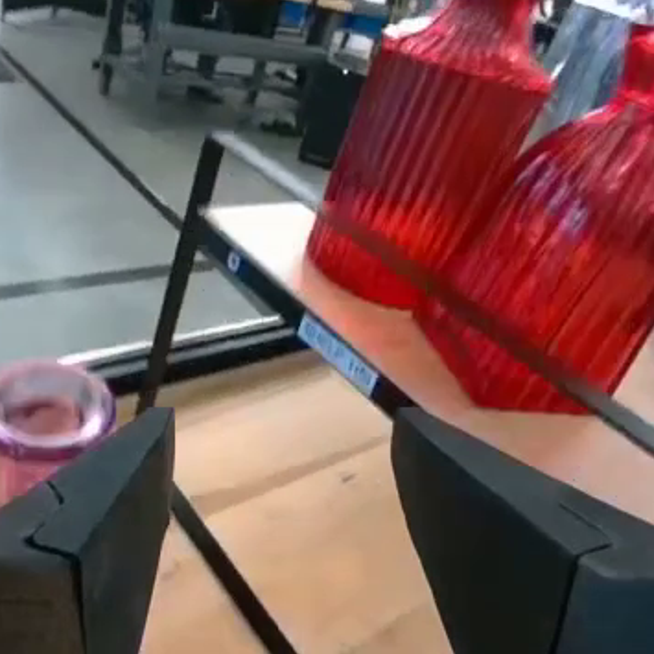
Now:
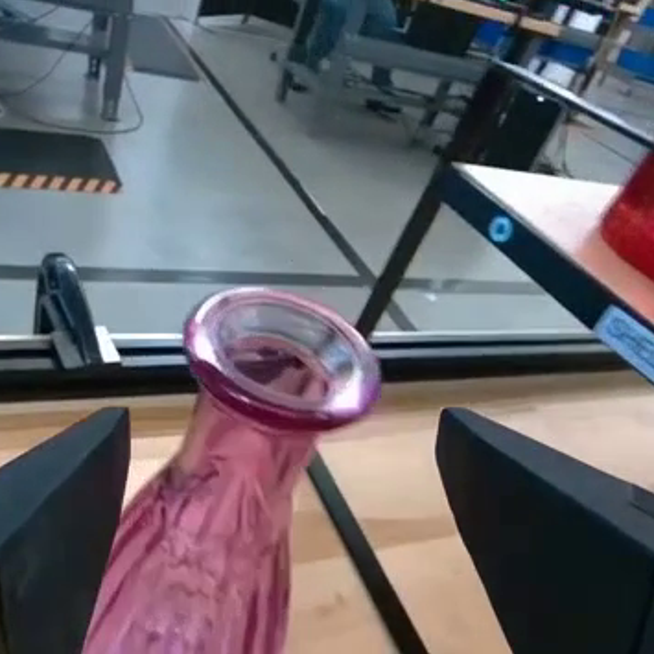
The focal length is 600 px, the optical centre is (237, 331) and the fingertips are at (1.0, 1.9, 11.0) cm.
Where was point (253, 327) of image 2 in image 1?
[24, 393]
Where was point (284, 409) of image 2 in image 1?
[49, 448]
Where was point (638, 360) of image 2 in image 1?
[323, 350]
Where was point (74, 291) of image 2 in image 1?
out of view
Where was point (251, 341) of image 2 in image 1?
[24, 404]
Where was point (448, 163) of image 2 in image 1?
[195, 205]
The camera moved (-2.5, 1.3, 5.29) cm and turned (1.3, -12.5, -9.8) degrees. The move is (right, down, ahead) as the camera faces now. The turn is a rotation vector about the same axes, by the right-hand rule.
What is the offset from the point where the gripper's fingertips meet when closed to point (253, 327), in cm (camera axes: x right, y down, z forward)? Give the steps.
Match in image 1: (24, 393)
Lens distortion: small
Without the rotation = (24, 393) rotated by (-1.3, 12.5, 9.8) degrees = (154, 379)
Disparity in x = 154 - 253 = -99 px
Pixels from centre = 154 - 237 = -83 px
Depth = (focal length * move right - pixels from centre * move ahead) / disparity = (600 * (-2.5) - (-83) * 5.29) / (-99) = (-1500 - (-439.07)) / (-99) = -1060.93 / (-99) = 10.7 cm
Right of the camera = (x - centre x) * depth / focal length = (253 - 237) * 10.7 / 600 = 0.3 cm
Down from the camera = (y - centre y) * depth / focal length = (327 - 331) * 10.7 / 600 = -0.1 cm
Offset = (right, down, depth) - fingertips = (0.3, -0.1, 10.7) - (1.0, 1.9, 11.0) = (-0.7, -2.0, -0.3) cm
Between the fingers? no
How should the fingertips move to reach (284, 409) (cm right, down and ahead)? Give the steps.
Match in image 1: (49, 448)
Lens distortion: small
Without the rotation = (49, 448) rotated by (-1.3, 12.5, 9.8) degrees = (167, 435)
Disparity in x = 167 - 284 = -117 px
Pixels from centre = 167 - 237 = -70 px
Depth = (focal length * move right - pixels from centre * move ahead) / disparity = (600 * (-2.5) - (-70) * 5.29) / (-117) = (-1500 - (-370.3)) / (-117) = -1129.7 / (-117) = 9.7 cm
Right of the camera = (x - centre x) * depth / focal length = (284 - 237) * 9.7 / 600 = 0.8 cm
Down from the camera = (y - centre y) * depth / focal length = (409 - 331) * 9.7 / 600 = 1.3 cm
Offset = (right, down, depth) - fingertips = (0.8, 1.3, 9.7) - (1.0, 1.9, 11.0) = (-0.2, -0.6, -1.3) cm
Between the fingers? maybe
